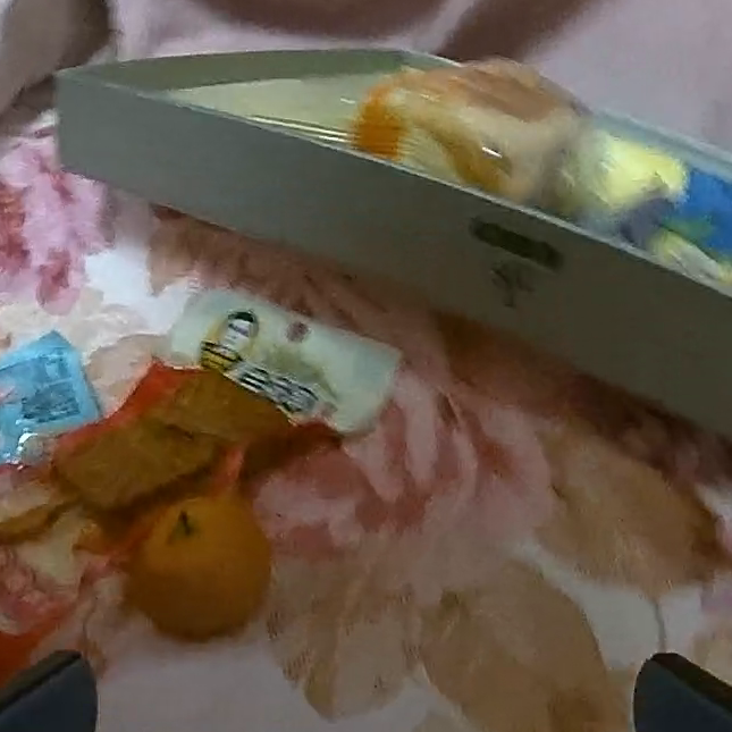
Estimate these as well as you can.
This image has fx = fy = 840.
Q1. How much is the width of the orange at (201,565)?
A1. about 41 mm

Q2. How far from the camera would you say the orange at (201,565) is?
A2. about 199 mm

